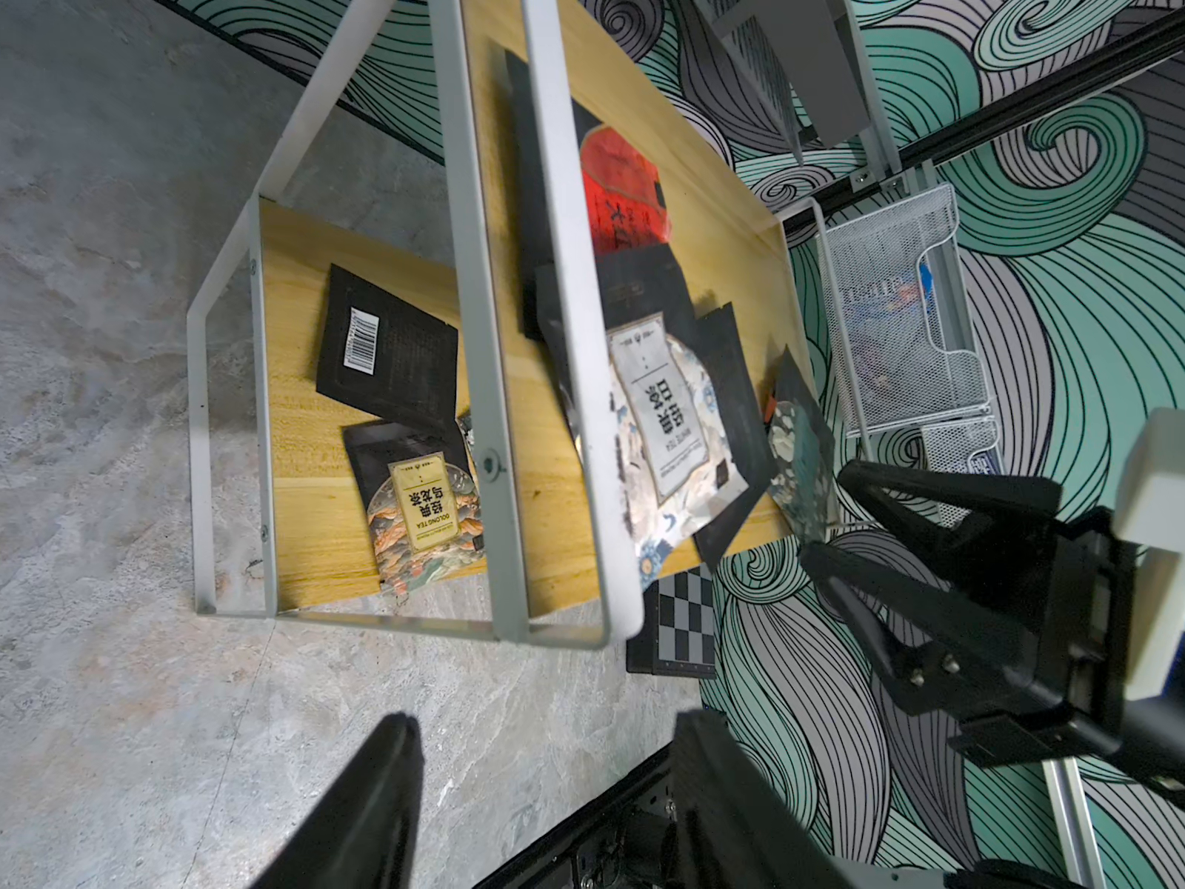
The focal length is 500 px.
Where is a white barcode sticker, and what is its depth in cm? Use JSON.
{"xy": [362, 335], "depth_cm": 28.4}
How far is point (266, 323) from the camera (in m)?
0.25
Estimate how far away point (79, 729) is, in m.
0.29
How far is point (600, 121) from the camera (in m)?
0.17
